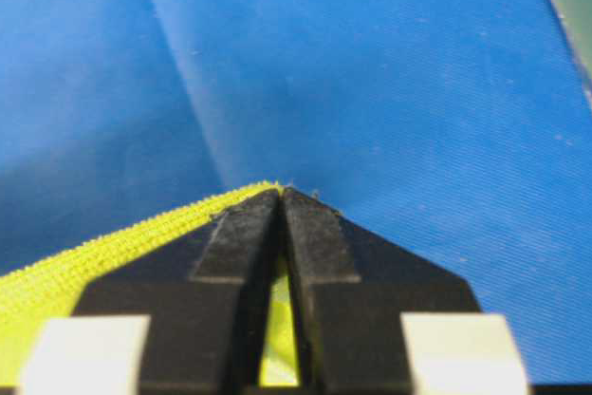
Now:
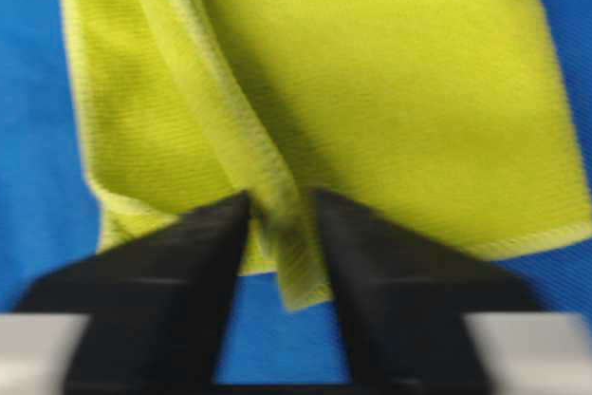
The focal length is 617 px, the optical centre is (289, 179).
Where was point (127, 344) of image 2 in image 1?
on the gripper
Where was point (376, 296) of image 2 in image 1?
on the gripper
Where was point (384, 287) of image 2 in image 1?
on the gripper
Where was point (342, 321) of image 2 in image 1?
on the gripper
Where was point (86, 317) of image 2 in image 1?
on the gripper
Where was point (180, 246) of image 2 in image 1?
on the gripper
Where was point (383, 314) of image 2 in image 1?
on the gripper
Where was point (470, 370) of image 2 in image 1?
on the gripper
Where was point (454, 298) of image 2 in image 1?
on the gripper
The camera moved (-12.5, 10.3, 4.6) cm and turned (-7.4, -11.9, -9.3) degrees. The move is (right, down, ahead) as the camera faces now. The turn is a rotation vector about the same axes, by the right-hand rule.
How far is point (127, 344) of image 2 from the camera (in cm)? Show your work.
In image 1: it moves with the camera, so can't triangulate
Estimated depth ~ 7.7 cm
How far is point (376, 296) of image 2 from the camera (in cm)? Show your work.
In image 1: it moves with the camera, so can't triangulate
Estimated depth ~ 9.3 cm
